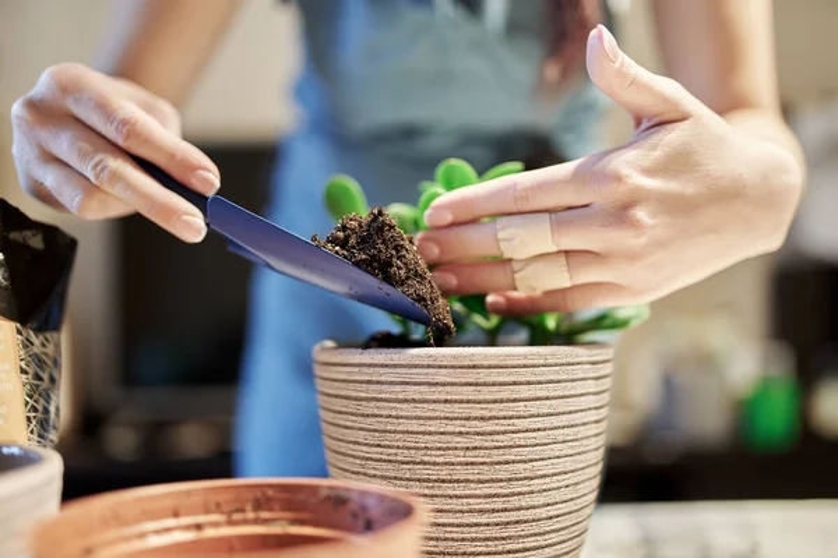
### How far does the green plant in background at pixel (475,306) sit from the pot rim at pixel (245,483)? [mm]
198 mm

